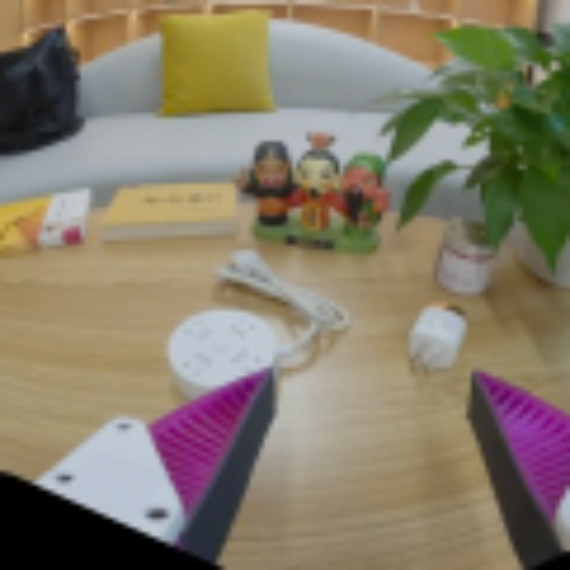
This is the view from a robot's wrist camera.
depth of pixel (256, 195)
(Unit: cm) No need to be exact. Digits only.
54

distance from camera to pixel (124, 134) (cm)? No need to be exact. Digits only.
112

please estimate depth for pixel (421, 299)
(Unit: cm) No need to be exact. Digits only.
46

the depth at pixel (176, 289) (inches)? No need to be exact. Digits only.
19

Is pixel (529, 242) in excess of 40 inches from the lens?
No.

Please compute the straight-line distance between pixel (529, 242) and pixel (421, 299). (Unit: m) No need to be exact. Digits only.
0.18

